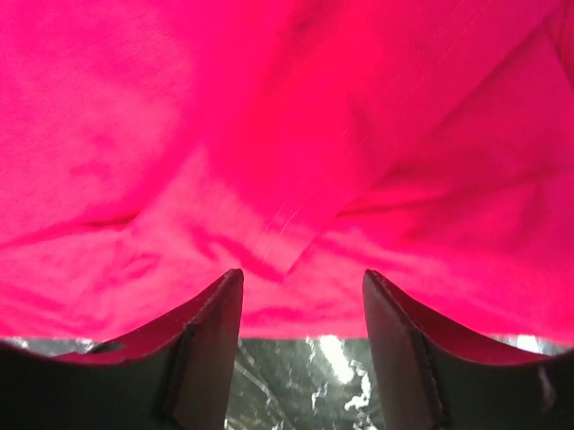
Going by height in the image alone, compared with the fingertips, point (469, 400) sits lower.
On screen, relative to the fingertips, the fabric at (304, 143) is higher.
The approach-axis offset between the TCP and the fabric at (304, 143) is 5 cm.
